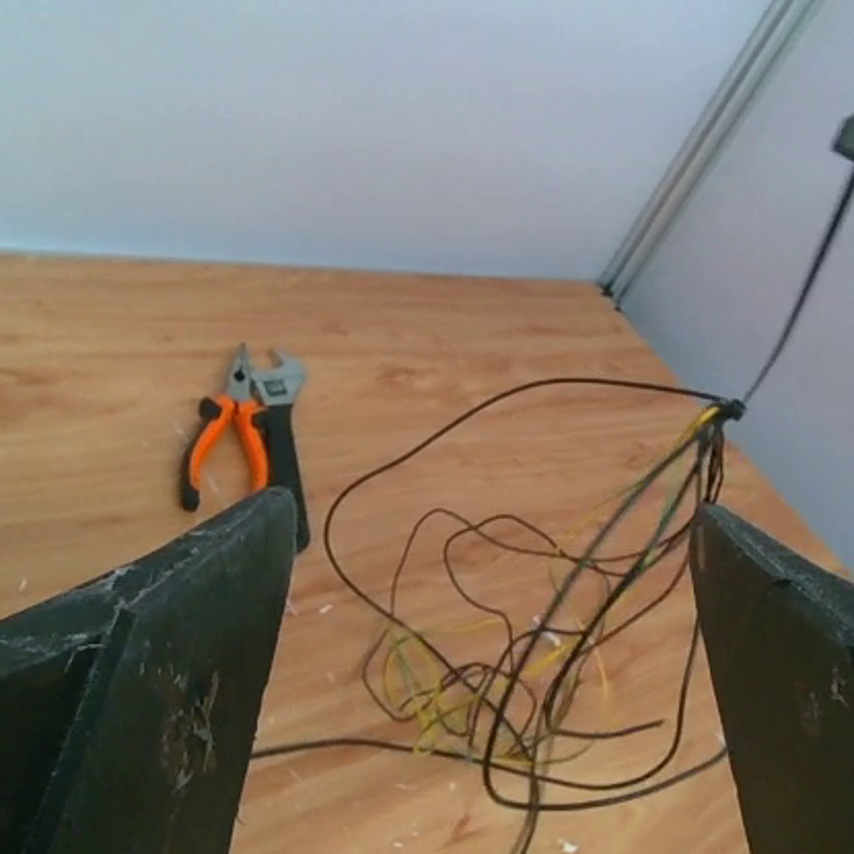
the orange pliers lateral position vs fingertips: left by 18.3 centimetres
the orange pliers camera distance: 55.7 centimetres
